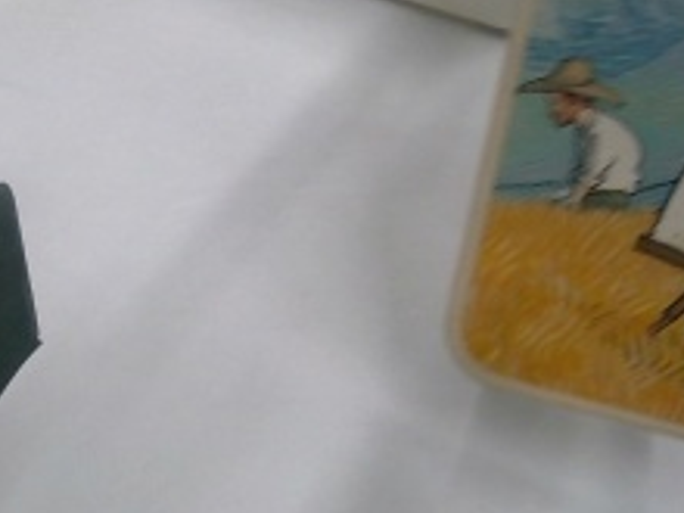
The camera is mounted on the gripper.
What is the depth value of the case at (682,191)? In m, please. Around 0.215 meters.
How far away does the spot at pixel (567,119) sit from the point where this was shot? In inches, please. Around 8.6 inches.
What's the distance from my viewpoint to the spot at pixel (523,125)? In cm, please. Around 22.3 centimeters.
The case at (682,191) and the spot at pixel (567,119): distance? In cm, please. Around 4.3 centimeters.
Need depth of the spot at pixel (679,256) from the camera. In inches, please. Around 8.6 inches.
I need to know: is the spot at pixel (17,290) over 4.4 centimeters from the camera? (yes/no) Yes.
